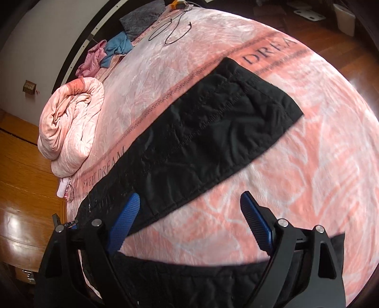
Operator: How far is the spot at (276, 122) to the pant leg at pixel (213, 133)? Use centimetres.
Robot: 10.1 centimetres
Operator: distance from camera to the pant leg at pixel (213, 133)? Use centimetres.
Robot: 23.0 centimetres
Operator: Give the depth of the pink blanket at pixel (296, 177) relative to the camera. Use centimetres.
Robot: 14.9 centimetres
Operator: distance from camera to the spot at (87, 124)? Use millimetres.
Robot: 636 millimetres
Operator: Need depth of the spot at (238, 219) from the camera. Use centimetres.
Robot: 17.8 centimetres
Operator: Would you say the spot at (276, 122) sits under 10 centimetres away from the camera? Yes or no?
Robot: no
